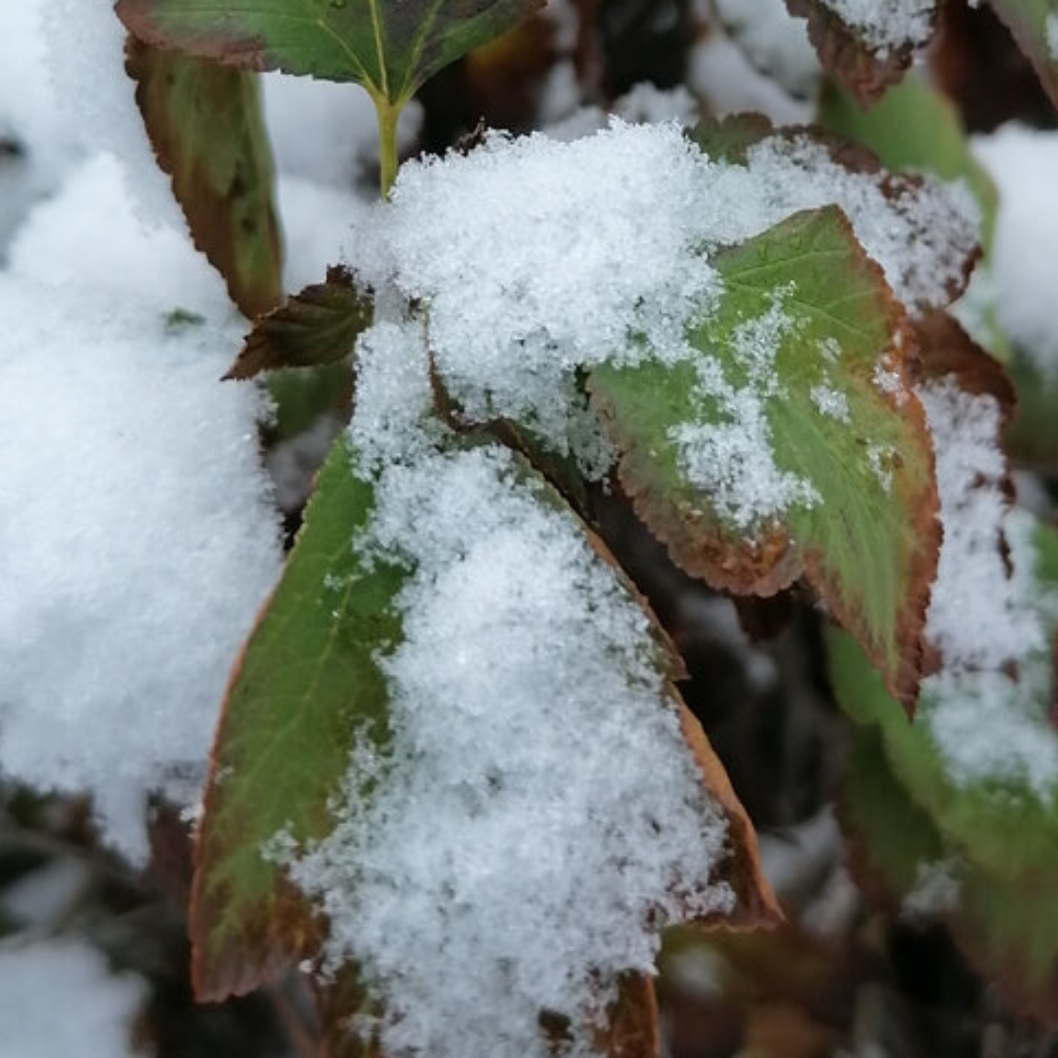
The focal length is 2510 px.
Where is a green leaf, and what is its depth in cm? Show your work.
Location: (791, 441)
Endpoints: (728, 246), (907, 704)
Span in the image = sqrt((907 - 728)**2 + (704 - 246)**2) = 492 px
True span ~ 3.8 cm
Depth = focal length * true span / span in the image = 2510 * 3.8 / 492 = 19.4 cm
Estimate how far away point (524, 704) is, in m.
0.20
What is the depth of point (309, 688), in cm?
19.7
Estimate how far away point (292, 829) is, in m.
0.20
